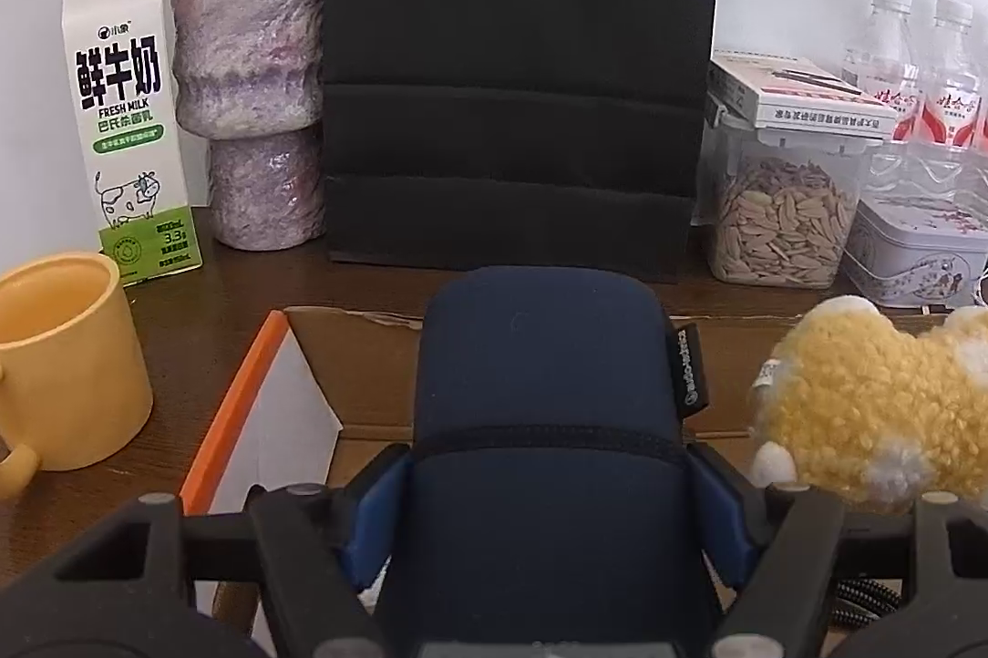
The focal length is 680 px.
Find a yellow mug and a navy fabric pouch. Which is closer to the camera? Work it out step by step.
Yellow mug: pixel (53, 364), depth ≈ 24.2 cm
Navy fabric pouch: pixel (545, 400), depth ≈ 13.8 cm
Compare the depths: 13.8 < 24.2
Closer to the camera: navy fabric pouch
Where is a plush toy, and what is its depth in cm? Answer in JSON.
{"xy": [910, 400], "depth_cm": 14.4}
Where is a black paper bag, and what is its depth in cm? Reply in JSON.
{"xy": [527, 45], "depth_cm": 41.0}
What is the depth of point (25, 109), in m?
0.53
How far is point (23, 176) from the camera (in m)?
0.57
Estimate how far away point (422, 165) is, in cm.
44.7
